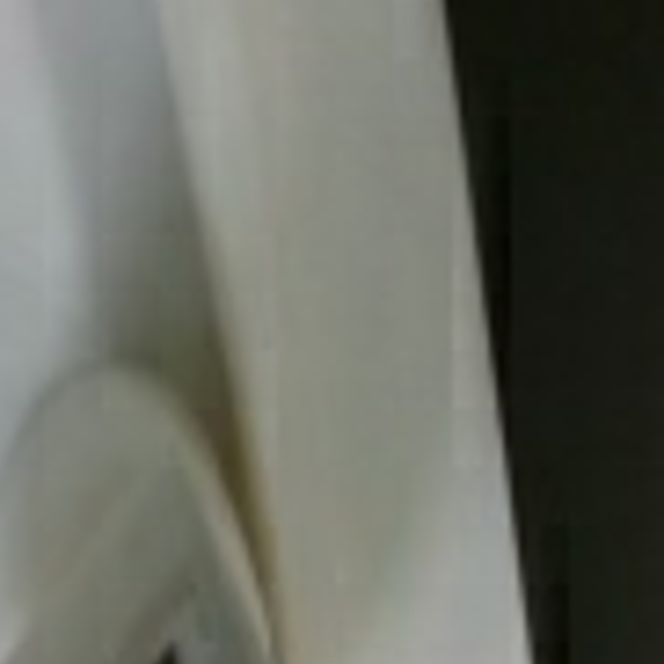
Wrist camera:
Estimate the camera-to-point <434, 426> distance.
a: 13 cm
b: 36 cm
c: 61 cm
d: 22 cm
a
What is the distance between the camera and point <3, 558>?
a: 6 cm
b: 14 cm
b
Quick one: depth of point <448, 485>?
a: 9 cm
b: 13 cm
b
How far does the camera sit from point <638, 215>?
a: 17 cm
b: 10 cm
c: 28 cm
a
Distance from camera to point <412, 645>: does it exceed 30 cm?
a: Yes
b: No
b
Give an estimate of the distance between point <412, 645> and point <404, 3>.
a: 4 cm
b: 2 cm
a
